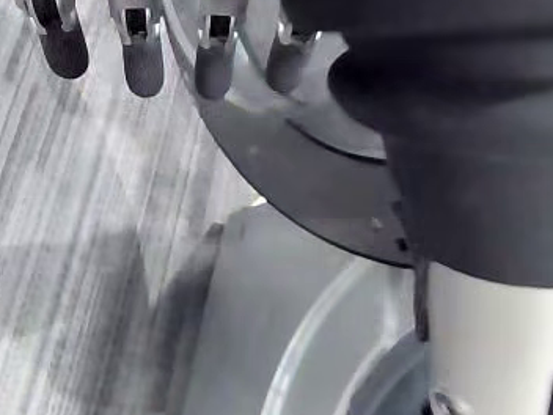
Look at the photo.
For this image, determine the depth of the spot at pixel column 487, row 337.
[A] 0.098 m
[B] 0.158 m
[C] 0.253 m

[A]

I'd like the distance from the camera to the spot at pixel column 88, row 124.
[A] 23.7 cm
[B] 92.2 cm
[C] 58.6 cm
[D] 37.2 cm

[C]

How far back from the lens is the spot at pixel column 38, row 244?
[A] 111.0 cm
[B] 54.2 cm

[B]

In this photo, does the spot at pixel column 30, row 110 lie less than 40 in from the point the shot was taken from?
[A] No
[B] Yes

[B]

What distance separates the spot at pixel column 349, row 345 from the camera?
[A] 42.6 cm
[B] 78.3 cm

[A]

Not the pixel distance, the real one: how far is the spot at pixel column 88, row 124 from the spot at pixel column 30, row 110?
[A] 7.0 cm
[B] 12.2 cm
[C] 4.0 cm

[A]

